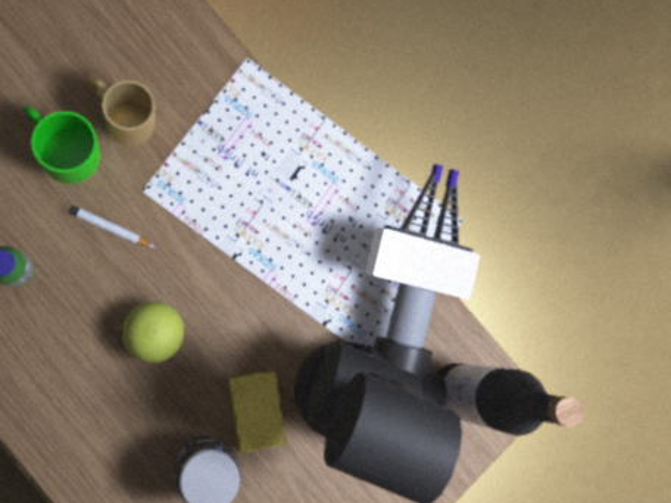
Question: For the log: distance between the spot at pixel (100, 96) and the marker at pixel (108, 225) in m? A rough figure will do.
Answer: 0.17 metres

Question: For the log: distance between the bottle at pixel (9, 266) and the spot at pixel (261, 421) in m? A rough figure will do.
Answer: 0.37 metres

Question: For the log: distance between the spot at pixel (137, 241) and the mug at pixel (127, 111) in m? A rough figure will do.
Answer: 0.18 metres

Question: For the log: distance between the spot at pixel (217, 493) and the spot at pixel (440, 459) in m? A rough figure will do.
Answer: 0.29 metres

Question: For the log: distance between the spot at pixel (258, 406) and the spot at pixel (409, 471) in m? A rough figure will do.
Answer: 0.30 metres

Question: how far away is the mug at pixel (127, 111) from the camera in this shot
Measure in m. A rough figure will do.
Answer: 1.05 metres

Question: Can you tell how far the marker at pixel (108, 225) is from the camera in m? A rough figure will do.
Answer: 1.02 metres

